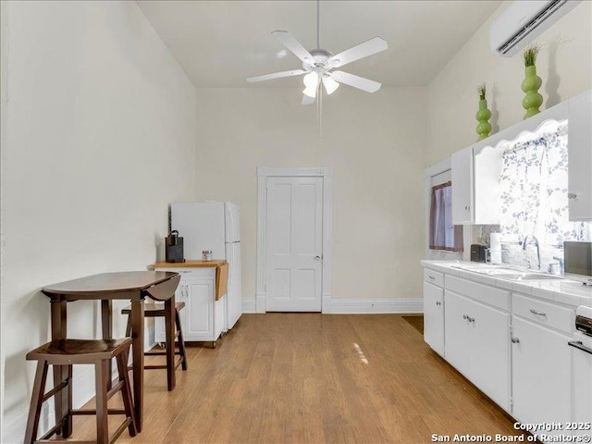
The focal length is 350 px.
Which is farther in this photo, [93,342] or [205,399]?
[205,399]

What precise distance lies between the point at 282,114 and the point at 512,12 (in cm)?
343

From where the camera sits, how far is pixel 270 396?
2.61 metres

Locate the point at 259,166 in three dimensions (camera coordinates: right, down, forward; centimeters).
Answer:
(-54, -82, 519)

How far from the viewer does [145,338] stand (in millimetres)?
3471

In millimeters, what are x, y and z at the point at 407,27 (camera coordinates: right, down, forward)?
(1168, -2040, 3658)

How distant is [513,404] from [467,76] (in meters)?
3.37

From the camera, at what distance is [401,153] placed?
5.22 meters

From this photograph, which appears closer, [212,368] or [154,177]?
[212,368]

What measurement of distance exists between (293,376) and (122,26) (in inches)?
133

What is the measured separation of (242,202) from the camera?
5.18 m

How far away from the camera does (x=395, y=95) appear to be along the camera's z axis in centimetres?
521

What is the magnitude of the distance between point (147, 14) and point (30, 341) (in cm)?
311

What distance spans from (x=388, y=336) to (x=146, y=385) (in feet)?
8.57

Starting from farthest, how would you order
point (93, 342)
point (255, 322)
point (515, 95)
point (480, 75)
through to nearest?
1. point (255, 322)
2. point (480, 75)
3. point (515, 95)
4. point (93, 342)

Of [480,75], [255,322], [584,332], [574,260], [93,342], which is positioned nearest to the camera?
[584,332]

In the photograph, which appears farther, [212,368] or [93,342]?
[212,368]

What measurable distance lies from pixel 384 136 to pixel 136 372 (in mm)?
4427

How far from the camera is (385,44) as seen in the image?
2.46 meters

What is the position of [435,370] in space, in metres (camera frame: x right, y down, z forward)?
(1.23, 1.31, 3.08)

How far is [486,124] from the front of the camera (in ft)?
10.8

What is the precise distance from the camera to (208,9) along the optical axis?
337cm

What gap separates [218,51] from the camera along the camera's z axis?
4.17 m
